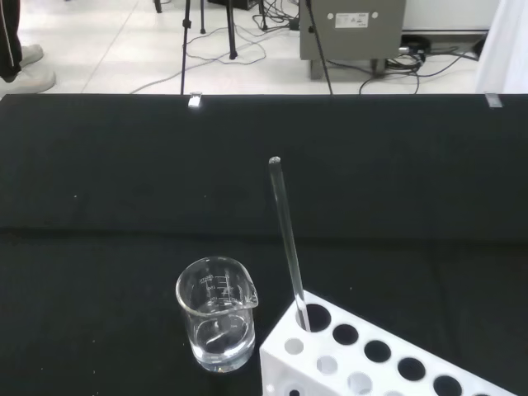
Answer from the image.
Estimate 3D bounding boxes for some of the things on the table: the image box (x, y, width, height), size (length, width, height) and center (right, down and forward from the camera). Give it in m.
glass beaker: [176, 257, 82, 116], [0.068, 0.066, 0.100], [-0.043, 0.114, 0.484] m

